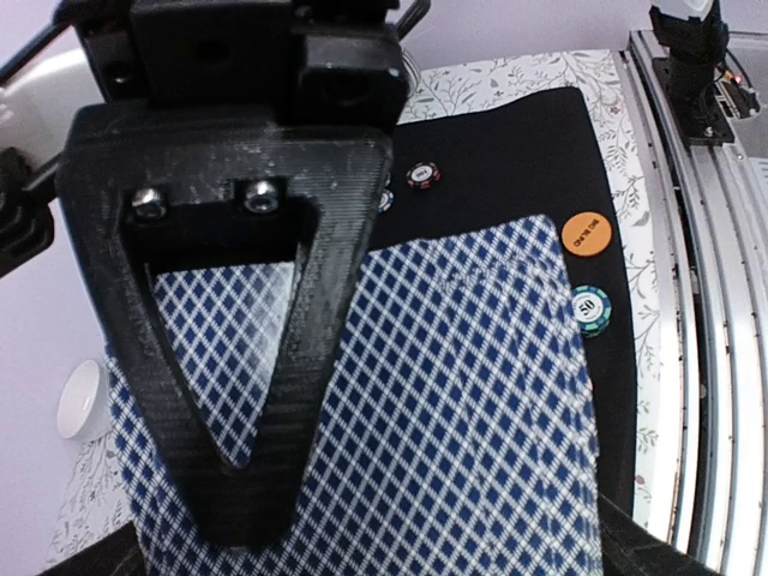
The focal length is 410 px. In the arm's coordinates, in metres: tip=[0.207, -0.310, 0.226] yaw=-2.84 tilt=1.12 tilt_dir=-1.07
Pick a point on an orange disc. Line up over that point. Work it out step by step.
Orange disc: pixel (588, 233)
Going straight down, the gripper lands at: (381, 489)
Offset right in the image ≈ 0.124 m
Offset up in the image ≈ 0.230 m
Image right, in the arm's axes = (cos(yaw), sin(yaw)) = (cos(-2.84), sin(-2.84)) = (-0.955, -0.297)
Image up, in the arm's axes = (-sin(yaw), cos(yaw)) = (0.297, -0.955)
Move = offset right * image right + offset up * image up = 0.124 * (-0.955, -0.297) + 0.230 * (0.297, -0.955) = (-0.050, -0.256) m
New position = tip + move = (0.207, -0.310) + (-0.050, -0.256) = (0.157, -0.566) m
Length of the move = sqrt((-0.050)^2 + (-0.256)^2) = 0.261 m
Lined up before the move (within 0.02 m)? 0.261 >= 0.02, so no
